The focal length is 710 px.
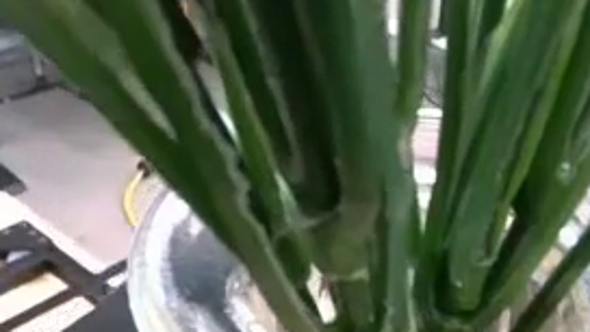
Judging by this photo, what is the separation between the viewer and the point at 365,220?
0.067m

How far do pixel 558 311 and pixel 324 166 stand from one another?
3.3 centimetres

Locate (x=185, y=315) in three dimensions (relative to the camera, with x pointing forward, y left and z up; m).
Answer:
(0.069, 0.010, -0.014)

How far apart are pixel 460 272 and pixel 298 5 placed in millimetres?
34

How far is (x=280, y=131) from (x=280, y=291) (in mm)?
18

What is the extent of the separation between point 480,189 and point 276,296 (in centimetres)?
2.3

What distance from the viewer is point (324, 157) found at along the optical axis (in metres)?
0.063

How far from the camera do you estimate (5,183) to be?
2491 millimetres

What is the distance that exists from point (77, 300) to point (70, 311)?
17 mm

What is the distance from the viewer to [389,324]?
0.244 ft

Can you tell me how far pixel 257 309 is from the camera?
7.5cm

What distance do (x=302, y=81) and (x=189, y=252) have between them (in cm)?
3.0

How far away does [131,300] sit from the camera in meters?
0.072

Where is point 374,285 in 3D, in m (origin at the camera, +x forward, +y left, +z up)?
(0.071, -0.008, -0.012)

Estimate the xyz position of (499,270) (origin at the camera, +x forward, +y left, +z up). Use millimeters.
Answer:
(75, -22, -11)

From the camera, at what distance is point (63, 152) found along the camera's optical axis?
272.2cm

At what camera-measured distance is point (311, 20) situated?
5.5 cm

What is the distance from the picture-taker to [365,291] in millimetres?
72
